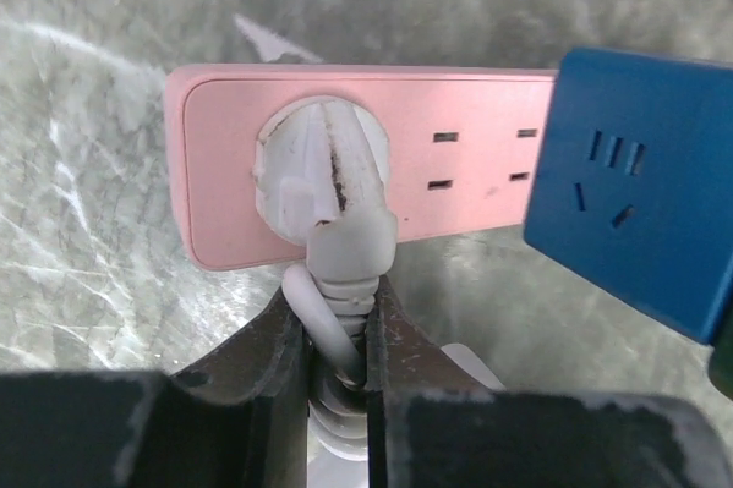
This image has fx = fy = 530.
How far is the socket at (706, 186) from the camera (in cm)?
11.0
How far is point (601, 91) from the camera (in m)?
0.129
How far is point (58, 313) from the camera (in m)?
0.208
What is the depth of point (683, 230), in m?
0.112
